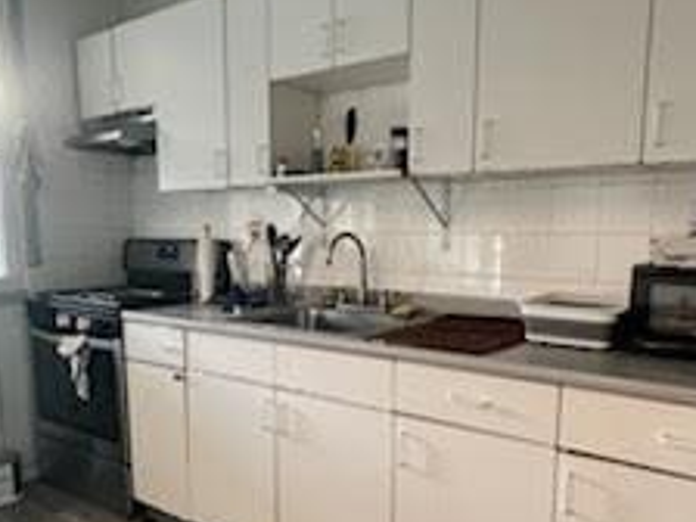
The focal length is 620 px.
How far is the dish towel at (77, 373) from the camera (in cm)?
276.0
